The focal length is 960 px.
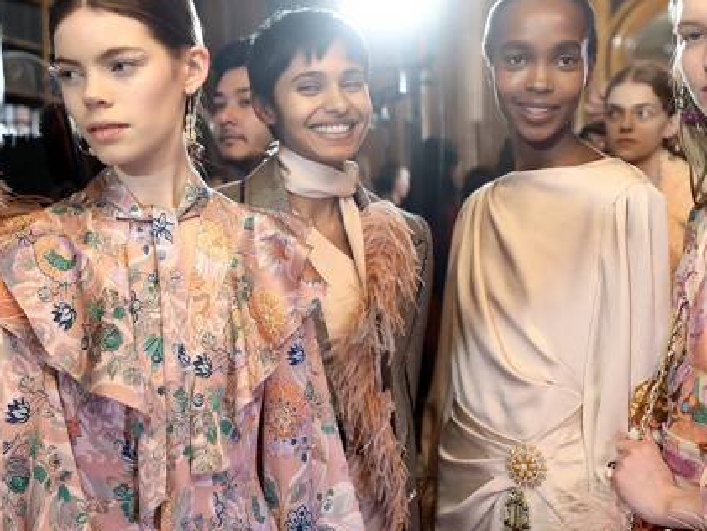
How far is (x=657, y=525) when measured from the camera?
1.34m

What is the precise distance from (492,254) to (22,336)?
958 mm

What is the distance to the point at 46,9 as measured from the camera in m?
5.49

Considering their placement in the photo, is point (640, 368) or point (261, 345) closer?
point (261, 345)

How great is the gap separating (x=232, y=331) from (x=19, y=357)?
29cm

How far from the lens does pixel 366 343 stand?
1.71 meters

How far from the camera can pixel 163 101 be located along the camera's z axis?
1290 mm

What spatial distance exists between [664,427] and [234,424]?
0.61 metres

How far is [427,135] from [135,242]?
14.9ft

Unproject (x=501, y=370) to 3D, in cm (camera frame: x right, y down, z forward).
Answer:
(27, 19, 178)

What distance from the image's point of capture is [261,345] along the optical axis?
133 cm

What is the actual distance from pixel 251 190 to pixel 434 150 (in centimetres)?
333

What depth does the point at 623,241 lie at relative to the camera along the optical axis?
1742 millimetres

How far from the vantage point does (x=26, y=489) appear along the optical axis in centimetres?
121

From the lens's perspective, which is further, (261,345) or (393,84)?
(393,84)

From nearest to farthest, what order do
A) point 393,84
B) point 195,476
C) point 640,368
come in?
point 195,476, point 640,368, point 393,84

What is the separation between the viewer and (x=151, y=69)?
50.1 inches

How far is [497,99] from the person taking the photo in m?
1.90

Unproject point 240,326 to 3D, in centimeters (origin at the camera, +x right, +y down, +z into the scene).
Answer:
(-16, 9, 133)

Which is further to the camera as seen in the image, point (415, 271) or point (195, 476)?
point (415, 271)

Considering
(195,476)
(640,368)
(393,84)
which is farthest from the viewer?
(393,84)

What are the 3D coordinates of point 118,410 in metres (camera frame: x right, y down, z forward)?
(-0.32, 0.19, 1.27)

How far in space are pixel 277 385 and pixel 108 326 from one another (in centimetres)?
26
